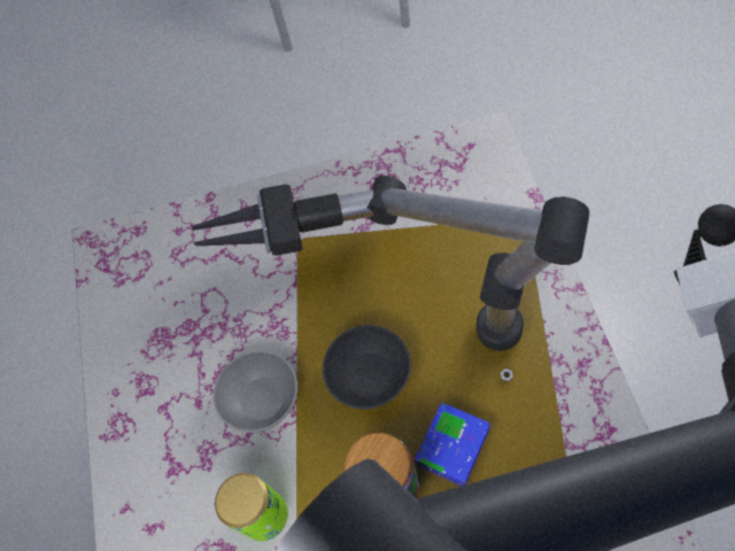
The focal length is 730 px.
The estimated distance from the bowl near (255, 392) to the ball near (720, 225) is 68.2 centimetres.
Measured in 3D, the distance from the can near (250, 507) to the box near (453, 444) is 27.8 centimetres.
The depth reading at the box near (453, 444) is 98.2 centimetres.
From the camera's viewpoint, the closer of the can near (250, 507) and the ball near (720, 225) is the ball.
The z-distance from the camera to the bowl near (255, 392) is 108.3 centimetres.
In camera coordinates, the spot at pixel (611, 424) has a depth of 99.9 centimetres.
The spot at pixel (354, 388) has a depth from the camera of 106.6 centimetres.
